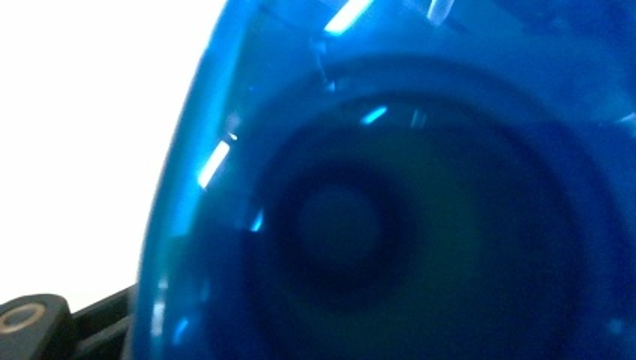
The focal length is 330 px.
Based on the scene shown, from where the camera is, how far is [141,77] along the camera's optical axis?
204mm

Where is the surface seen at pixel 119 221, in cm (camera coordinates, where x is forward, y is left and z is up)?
(19.0, 11.7, -2.4)

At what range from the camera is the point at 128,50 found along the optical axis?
208mm

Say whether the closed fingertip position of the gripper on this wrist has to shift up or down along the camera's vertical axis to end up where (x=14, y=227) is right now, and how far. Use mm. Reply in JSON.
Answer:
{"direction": "down", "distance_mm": 21}

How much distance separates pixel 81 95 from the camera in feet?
0.67

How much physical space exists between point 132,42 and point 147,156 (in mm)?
78

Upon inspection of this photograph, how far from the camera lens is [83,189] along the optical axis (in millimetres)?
195

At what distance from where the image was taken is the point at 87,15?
8.44 inches

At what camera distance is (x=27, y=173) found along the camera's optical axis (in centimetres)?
19.9

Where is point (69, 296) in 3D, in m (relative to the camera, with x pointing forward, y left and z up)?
(0.185, 0.142, -0.066)

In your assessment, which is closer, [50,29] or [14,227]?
[14,227]

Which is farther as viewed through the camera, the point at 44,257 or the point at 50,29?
the point at 50,29

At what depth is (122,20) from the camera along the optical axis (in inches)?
8.35

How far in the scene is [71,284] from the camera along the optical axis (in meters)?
0.19

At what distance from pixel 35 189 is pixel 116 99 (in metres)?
0.07

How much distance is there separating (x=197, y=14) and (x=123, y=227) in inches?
5.53

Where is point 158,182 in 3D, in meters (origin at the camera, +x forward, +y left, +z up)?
(0.191, 0.094, -0.001)

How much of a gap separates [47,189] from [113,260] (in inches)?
2.46

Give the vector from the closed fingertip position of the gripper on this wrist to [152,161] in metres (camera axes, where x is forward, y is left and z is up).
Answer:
(0.081, 0.109, 0.019)

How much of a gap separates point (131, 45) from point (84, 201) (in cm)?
10.3

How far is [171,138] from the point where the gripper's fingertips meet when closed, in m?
0.13

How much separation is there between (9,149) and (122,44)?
0.314ft

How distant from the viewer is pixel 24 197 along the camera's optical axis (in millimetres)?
197

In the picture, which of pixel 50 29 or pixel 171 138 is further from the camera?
pixel 50 29
